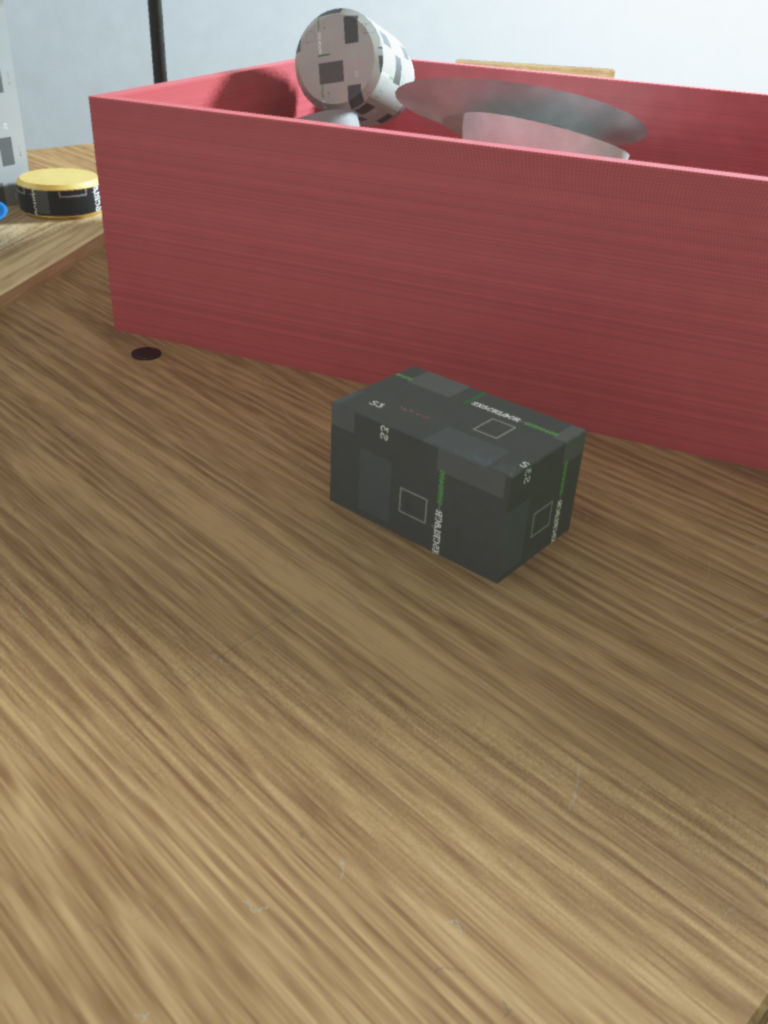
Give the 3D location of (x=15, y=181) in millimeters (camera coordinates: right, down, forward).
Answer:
(-389, -349, 975)

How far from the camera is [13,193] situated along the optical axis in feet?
3.21

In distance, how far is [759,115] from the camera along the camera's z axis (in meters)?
0.83

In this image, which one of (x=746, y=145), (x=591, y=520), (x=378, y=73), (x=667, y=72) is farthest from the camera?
(x=667, y=72)

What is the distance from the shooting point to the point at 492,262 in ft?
1.92

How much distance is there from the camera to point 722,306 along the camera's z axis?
0.54m

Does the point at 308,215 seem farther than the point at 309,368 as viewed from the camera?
No

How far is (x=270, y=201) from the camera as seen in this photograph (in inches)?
24.56

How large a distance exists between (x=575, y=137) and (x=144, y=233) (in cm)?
32.2

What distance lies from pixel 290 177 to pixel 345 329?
10.6 cm

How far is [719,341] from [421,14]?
2.63 m

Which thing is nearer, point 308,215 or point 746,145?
point 308,215

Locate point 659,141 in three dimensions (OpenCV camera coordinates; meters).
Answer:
(0.259, -0.349, 0.869)

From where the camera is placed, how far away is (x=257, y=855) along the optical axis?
0.32m

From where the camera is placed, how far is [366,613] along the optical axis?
1.440 feet

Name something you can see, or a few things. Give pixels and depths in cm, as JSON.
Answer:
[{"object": "jar", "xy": [352, 66], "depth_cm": 78.9}, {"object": "can", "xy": [59, 194], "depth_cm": 92.4}]

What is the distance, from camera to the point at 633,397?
1.939ft

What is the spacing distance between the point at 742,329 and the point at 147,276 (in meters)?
0.42
